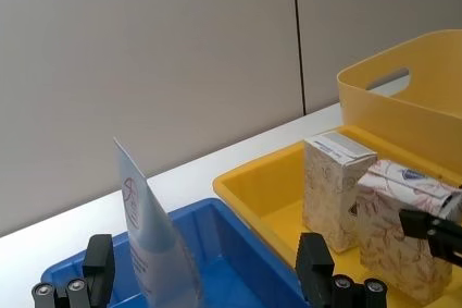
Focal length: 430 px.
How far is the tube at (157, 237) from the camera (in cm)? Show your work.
True size: about 3.3 cm
Edge pixels: (130, 249), (176, 230)
Size in pixels = sqrt((176 - 130)^2 + (249 - 230)^2) = 50 px
Distance from the camera = focal length * true size / size in pixels = 430 * 3.3 / 50 = 28.4 cm
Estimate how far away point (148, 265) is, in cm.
27.9
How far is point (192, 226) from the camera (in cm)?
39.3
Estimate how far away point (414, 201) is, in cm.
28.4
